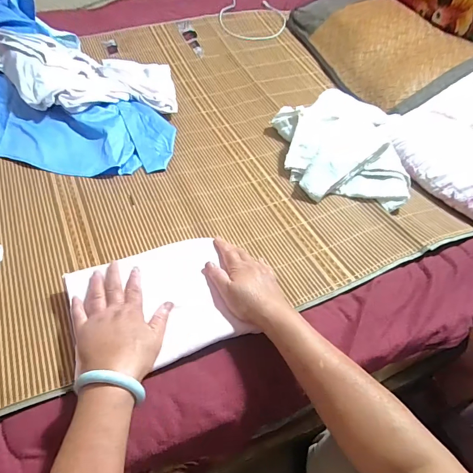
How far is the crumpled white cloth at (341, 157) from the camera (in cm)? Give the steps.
Opposite edges: (284, 167), (405, 168)
Actual size ~ 24.6 cm
Size in the image = sqrt((405 - 284)**2 + (168 - 167)**2) = 121 px
Focal length ~ 360 px
Distance = focal length * actual size / size in the image = 360 * 24.6 / 121 = 73.2 cm
